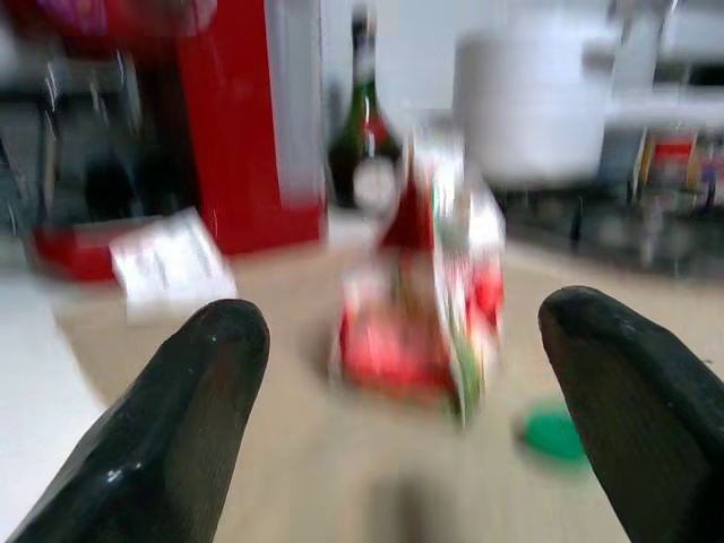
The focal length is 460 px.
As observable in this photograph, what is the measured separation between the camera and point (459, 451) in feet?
0.63

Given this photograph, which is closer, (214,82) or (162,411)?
(162,411)

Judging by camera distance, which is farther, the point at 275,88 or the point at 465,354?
the point at 275,88

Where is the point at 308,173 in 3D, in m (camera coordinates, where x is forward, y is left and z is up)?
(0.451, 0.057, 0.098)

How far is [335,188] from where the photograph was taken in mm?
601

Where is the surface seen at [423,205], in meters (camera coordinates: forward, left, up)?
(0.186, -0.023, 0.028)

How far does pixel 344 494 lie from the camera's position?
170mm

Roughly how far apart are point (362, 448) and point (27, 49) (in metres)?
0.42

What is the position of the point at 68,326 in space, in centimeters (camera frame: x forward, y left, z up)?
(29.5, 19.2, -3.4)

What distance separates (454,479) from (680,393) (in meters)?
0.13

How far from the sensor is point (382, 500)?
6.63 inches

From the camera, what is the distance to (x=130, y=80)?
0.41 meters

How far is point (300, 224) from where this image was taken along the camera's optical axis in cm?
45.2

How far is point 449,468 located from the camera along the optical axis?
18.3 centimetres

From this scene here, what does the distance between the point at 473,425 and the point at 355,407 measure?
5.5 centimetres

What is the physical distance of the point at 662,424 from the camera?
6.3 centimetres

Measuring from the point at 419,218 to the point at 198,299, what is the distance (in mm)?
206

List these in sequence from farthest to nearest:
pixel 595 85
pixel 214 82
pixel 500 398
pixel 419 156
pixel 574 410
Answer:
pixel 595 85, pixel 214 82, pixel 500 398, pixel 419 156, pixel 574 410

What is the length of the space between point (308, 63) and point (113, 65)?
0.16 metres

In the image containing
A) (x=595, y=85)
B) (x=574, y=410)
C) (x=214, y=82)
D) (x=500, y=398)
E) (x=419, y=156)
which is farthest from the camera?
(x=595, y=85)

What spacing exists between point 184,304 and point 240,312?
0.845ft

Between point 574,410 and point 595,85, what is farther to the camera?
point 595,85

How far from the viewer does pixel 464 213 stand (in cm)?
19.6
